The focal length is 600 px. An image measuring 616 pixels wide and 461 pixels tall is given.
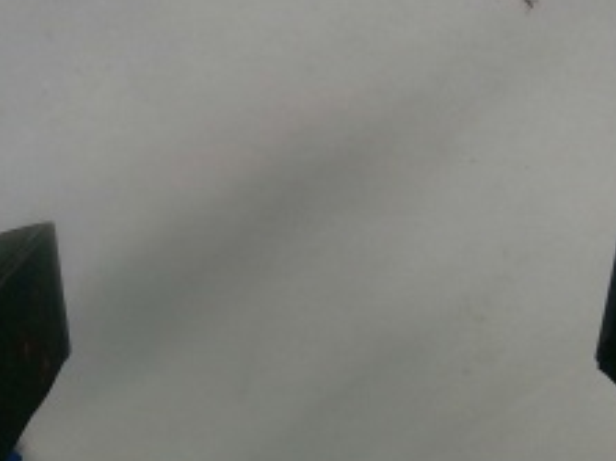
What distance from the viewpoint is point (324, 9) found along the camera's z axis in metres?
0.169

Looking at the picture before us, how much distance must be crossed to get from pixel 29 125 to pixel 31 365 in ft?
0.336

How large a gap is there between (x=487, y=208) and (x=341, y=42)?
0.237 ft

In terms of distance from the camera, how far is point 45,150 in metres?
0.169

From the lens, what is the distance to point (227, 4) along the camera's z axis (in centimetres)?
16.5

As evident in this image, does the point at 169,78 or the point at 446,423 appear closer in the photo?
the point at 169,78

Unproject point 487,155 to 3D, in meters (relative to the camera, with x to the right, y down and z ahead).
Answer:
(0.056, -0.024, 0.192)

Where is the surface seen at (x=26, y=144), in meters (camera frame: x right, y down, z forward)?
(-0.082, -0.025, 0.167)

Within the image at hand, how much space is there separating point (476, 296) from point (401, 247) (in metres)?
0.033

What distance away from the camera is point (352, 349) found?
206 mm

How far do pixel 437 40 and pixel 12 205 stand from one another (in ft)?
0.445

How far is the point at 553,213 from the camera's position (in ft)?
0.663

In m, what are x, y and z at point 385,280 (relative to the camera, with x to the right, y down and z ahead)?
(0.025, 0.016, 0.200)

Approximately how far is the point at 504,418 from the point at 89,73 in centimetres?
18.3

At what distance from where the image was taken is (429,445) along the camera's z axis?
0.726 ft

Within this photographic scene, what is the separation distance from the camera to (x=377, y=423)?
8.48 inches

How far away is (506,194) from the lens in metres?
0.197

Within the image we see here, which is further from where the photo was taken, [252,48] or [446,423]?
[446,423]

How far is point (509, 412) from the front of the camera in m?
0.222

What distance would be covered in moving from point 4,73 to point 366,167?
109 millimetres
